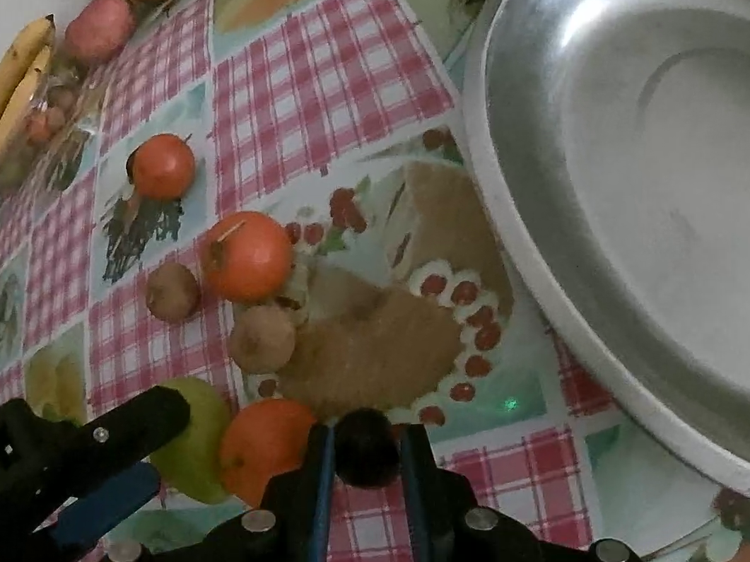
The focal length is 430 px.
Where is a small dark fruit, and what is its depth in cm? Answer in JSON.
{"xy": [364, 446], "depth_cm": 12.8}
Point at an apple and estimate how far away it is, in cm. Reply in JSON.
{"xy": [198, 442], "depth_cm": 14.4}
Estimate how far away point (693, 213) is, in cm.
11.1
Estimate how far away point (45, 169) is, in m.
0.34
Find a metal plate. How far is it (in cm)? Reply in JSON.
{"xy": [682, 181], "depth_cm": 11.4}
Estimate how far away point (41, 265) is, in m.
0.30
